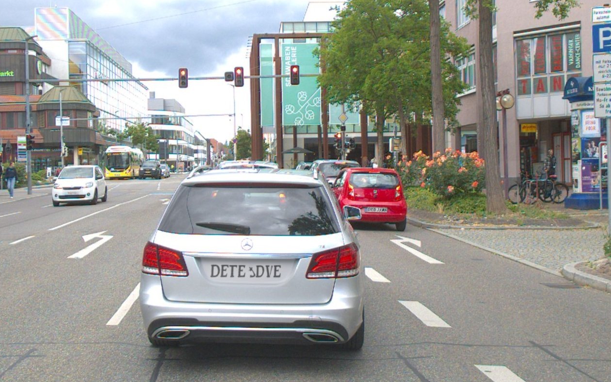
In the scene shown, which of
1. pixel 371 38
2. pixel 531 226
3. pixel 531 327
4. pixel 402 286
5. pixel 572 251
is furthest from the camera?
pixel 371 38

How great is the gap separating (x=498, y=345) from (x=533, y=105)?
32675mm

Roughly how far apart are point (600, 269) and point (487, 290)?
215 centimetres

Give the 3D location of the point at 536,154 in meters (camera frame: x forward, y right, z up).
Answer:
(41.98, 12.13, 1.83)

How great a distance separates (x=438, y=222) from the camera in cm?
1985

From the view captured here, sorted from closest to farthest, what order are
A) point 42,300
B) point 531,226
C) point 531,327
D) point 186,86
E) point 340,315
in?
point 340,315, point 531,327, point 42,300, point 531,226, point 186,86

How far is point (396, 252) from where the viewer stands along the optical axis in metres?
14.2

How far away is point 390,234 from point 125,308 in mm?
10376

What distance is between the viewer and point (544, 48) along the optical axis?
37326 mm

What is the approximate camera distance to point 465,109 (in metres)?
44.0

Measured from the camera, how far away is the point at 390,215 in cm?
1877

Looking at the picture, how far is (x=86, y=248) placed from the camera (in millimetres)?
13701

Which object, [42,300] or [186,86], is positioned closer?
[42,300]

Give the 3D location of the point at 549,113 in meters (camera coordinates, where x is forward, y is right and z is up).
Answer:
(37.17, 11.37, 3.48)

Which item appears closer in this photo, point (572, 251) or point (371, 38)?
point (572, 251)

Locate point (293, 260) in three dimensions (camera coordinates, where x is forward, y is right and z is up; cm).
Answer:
(569, -9, -48)

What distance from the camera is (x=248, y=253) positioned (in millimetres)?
5611

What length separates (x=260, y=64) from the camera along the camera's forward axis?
72.7 meters

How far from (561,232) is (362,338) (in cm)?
1301

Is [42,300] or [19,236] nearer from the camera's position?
[42,300]

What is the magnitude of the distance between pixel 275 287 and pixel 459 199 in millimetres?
18008

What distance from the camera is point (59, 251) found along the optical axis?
43.7 ft

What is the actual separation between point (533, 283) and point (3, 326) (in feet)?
22.2
